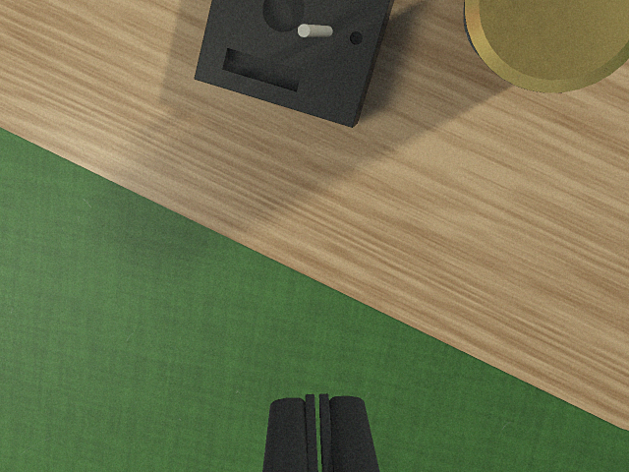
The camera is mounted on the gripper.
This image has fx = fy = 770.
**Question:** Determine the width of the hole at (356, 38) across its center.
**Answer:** Approximately 6 millimeters.

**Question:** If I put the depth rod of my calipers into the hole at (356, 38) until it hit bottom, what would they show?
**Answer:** Approximately 5 millimeters.

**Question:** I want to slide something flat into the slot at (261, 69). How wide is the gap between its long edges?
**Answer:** Approximately 10 millimeters.

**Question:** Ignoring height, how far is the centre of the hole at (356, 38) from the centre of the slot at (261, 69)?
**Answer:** Approximately 46 millimeters.

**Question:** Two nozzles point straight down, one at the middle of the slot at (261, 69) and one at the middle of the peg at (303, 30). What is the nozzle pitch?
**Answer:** Approximately 35 millimeters.

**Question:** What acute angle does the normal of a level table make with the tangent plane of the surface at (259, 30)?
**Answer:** Approximately 90 deg.

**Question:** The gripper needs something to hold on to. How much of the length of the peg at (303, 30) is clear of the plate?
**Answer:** Approximately 55 millimeters.

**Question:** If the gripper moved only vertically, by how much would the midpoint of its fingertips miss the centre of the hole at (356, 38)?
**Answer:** Approximately 67 millimeters.

